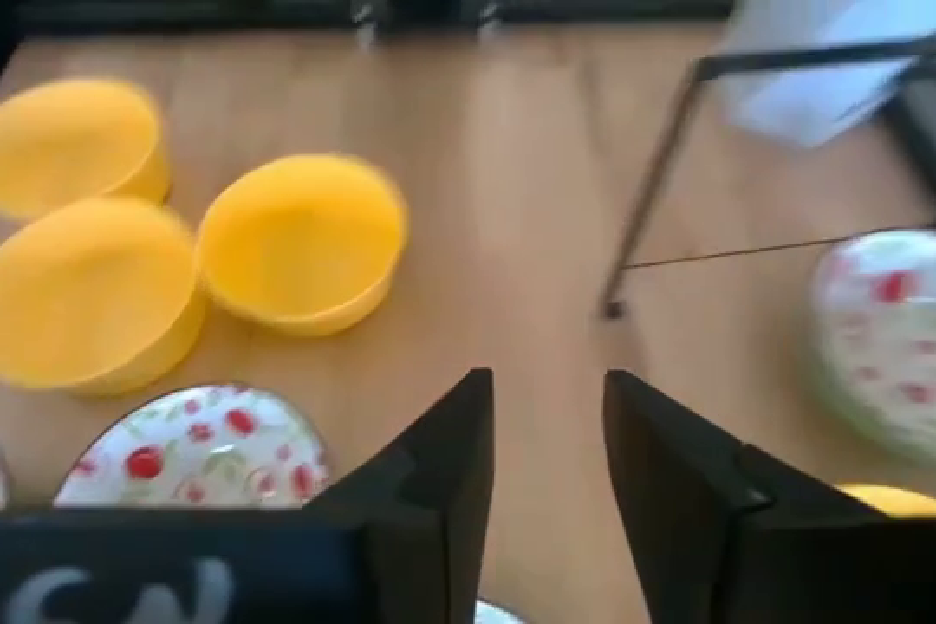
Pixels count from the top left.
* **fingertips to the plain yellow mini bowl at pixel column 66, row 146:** 43.9 cm
